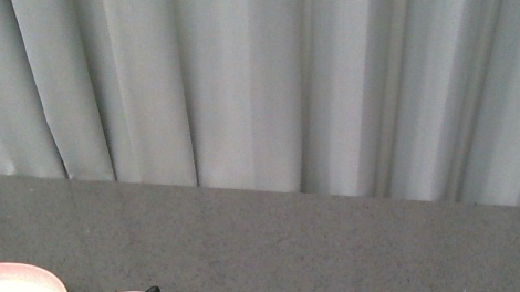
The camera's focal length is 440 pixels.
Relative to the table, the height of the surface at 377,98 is 6.1 inches.
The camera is 14.2 inches above the table.
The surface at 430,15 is 10.8 inches above the table.
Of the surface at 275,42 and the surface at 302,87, the surface at 302,87 is lower.
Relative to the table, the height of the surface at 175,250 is 0.0 inches.
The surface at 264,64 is 8.2 inches above the table.
